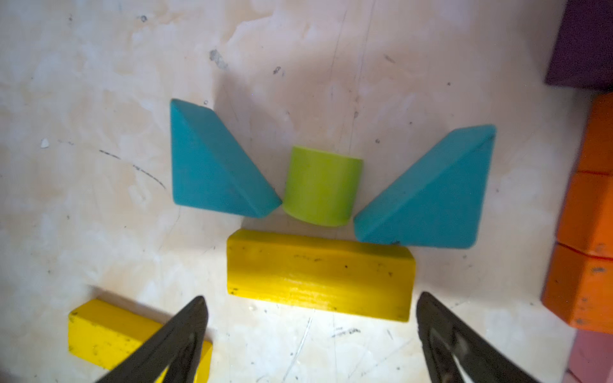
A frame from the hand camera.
Query: how much distance between gripper fingers and the lime-green cylinder near (322,182)
Result: Approx. 5.3cm
Query: how much distance between gripper fingers and the teal triangle near (218,180)
Result: Approx. 6.6cm
Query: how much distance between gripper fingers and the yellow block near (348,277)
Result: Approx. 2.2cm
